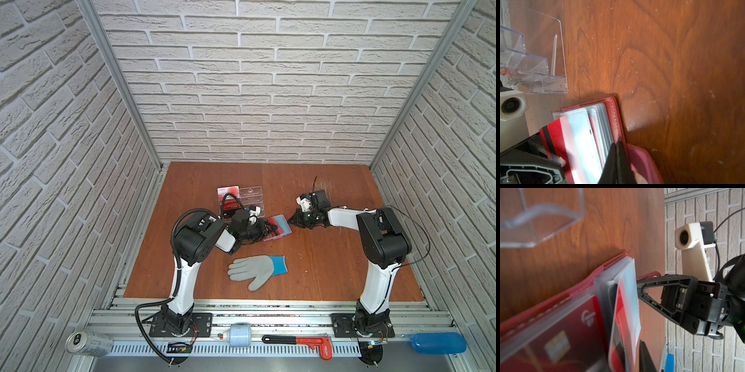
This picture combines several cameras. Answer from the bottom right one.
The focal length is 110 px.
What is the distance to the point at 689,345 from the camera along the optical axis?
590 millimetres

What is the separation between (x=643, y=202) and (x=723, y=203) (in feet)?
1.821

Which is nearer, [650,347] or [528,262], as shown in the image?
[528,262]

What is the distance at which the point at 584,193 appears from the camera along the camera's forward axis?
0.084m

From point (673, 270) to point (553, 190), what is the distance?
0.633 m

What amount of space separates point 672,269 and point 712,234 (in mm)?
479

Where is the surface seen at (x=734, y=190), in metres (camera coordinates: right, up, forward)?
(0.516, 0.385, 0.469)

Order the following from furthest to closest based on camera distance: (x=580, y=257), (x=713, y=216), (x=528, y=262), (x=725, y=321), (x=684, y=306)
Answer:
(x=713, y=216)
(x=725, y=321)
(x=684, y=306)
(x=580, y=257)
(x=528, y=262)

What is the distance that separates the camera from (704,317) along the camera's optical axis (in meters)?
0.125

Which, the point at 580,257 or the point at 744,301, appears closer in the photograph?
the point at 580,257

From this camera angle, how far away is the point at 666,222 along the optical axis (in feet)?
2.013

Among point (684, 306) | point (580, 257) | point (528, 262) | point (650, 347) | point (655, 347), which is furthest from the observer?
point (655, 347)

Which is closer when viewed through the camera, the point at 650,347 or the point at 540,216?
the point at 540,216

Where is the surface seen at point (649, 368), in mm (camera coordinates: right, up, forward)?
(16, -47, 60)

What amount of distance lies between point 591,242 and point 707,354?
0.788 metres

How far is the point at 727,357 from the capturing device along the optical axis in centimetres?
50.5

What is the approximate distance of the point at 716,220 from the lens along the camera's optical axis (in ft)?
1.654

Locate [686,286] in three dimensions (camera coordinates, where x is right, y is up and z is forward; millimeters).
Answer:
(87, -8, 142)

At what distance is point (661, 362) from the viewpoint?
0.463 m

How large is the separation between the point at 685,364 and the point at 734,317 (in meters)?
0.627

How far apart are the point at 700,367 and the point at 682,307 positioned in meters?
0.701

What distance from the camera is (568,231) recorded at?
0.072 meters

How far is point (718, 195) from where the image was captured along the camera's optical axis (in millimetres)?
497
